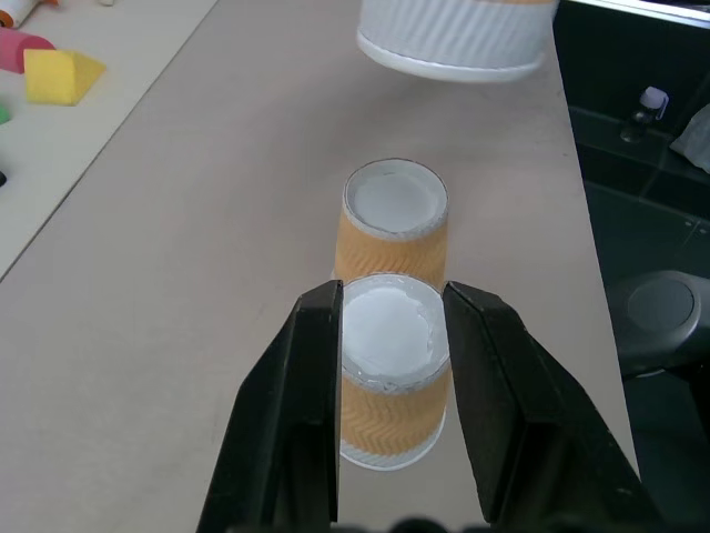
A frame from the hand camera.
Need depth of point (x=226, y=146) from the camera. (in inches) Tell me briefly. Point (x=226, y=146) lies at roughly 14.1in from the camera.
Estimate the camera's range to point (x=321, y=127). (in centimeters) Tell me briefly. From where the picture was taken, point (x=321, y=127) is about 37.0cm away.
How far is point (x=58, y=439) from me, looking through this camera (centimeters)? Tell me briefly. The z-distance from the camera to point (x=58, y=439) is 22.3cm.
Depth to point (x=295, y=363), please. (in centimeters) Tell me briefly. The distance between the lens and point (x=295, y=363) is 6.9cm.
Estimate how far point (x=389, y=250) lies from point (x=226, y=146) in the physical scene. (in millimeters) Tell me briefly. The distance from point (x=226, y=146) to point (x=389, y=250) is 218mm.
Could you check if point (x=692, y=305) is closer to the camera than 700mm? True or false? True.
